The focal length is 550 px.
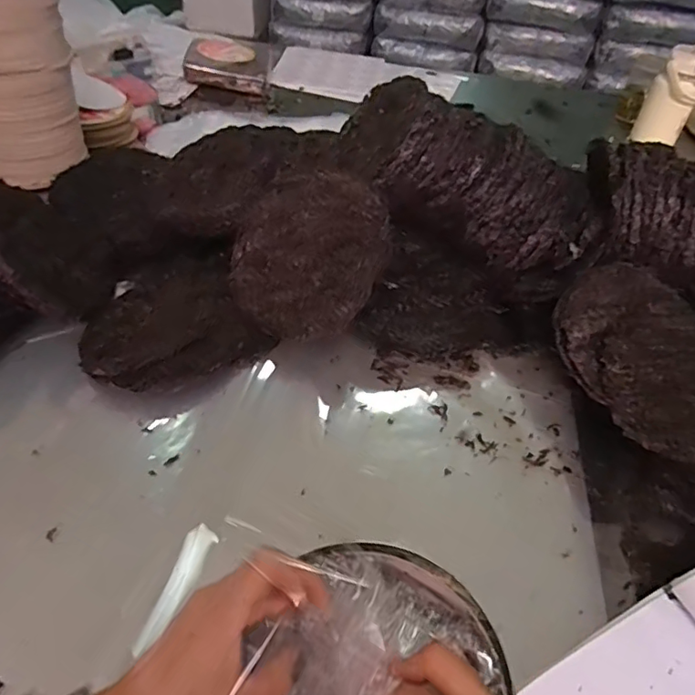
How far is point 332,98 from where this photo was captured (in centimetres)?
135.0

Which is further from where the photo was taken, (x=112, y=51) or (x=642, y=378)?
(x=112, y=51)

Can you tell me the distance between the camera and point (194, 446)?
559 millimetres

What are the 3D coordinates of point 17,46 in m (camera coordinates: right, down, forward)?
(-0.432, -0.395, 0.726)

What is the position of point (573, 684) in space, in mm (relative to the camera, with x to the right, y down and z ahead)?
(177, 265, 435)

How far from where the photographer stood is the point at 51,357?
0.672m

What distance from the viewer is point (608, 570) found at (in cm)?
53.4

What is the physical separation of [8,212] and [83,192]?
225 millimetres

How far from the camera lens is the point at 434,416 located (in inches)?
25.24

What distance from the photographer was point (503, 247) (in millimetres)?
721

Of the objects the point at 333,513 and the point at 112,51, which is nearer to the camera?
the point at 333,513

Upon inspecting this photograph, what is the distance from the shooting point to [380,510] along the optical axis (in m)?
0.554

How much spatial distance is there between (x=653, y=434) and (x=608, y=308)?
0.162 m

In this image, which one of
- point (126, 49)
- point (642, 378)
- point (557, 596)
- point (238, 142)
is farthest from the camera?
point (126, 49)

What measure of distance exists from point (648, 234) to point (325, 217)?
40.9 cm

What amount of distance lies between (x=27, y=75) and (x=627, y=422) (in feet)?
2.825

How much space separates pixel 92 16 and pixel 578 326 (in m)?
1.535

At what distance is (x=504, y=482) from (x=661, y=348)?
248mm

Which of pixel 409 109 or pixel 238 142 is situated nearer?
pixel 409 109

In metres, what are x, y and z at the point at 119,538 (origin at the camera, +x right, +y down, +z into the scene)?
(-0.204, 0.171, 0.496)

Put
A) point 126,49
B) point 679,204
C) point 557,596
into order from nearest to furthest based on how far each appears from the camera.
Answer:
point 557,596
point 679,204
point 126,49

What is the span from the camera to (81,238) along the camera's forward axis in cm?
71.4

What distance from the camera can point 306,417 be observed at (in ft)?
2.018
